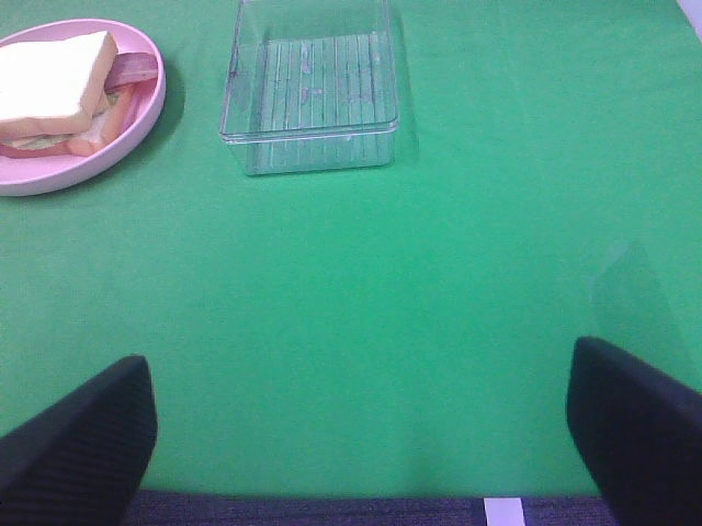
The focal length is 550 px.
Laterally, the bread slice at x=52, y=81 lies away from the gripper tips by 236 millimeters left.
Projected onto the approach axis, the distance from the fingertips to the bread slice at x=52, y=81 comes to 371 millimeters.
